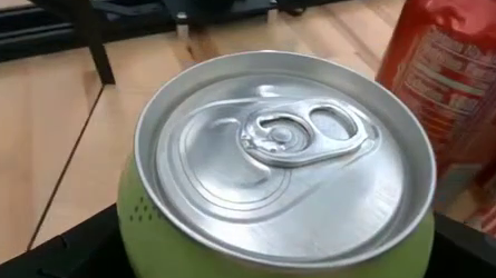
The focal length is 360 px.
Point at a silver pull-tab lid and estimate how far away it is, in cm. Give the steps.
Pixel: (282, 189)
Edge pixels: (136, 139), (434, 181)
Apparent size = sqrt((434 - 136)^2 + (181 - 139)^2) = 301 px
Physical size ≈ 5.8 cm
Depth = focal length * physical size / apparent size = 360 * 5.8 / 301 = 6.9 cm
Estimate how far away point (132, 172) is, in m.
0.07
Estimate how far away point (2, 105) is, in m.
0.31
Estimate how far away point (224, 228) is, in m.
0.06
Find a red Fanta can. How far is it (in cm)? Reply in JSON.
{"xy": [488, 61], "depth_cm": 12.4}
